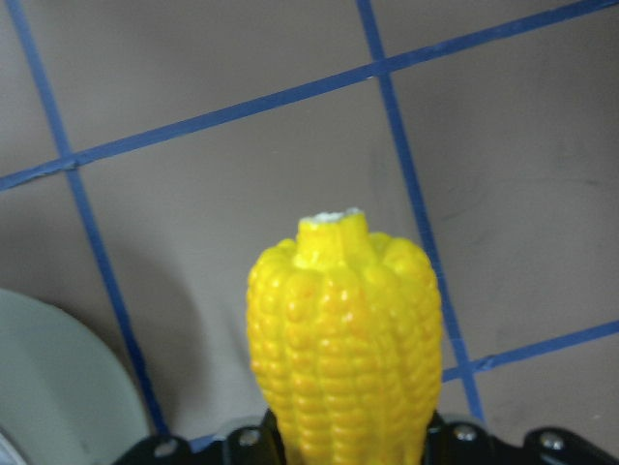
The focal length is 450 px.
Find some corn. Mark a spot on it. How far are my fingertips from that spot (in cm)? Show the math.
Where the fingertips would meet: at (344, 395), depth: about 16.0 cm
Corn: at (344, 299), depth: about 9.3 cm
Ahead = object depth - fingertip depth = 9.3 - 16.0 = -6.7 cm
Right of the fingertips: about -0.5 cm
Down from the fingertips: about -4.4 cm
Total distance = sqrt(ahead^2 + right^2 + down^2) = sqrt((-6.7)^2 + (-0.5)^2 + (-4.4)^2) = 8.0 cm
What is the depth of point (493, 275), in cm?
34.2
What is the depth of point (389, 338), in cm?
9.3
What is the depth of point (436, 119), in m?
0.328
